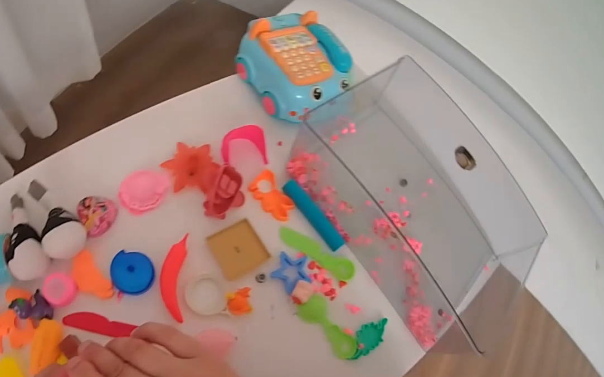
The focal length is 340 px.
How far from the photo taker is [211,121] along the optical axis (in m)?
0.441

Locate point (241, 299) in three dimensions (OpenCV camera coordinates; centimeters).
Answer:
(-6.1, 11.8, 34.6)

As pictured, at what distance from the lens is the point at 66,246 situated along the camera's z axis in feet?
0.944

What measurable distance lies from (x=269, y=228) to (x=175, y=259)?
0.114 m

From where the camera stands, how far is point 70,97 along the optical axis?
3.732 ft

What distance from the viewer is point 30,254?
0.267 m

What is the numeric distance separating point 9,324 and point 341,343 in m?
0.381

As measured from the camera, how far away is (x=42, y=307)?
0.873 ft

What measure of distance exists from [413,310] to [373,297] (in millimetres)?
60

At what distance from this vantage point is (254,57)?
0.452 metres

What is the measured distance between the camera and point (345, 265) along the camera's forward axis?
1.335 feet

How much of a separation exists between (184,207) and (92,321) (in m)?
0.166

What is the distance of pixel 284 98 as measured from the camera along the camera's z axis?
0.444 m

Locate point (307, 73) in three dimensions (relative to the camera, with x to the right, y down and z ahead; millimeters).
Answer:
(12, -150, 432)

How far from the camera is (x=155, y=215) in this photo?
1.189 feet

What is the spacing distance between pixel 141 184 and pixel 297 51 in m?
0.269

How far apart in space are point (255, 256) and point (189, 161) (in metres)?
0.139

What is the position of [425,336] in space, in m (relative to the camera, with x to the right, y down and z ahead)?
(0.171, 0.180, 0.396)
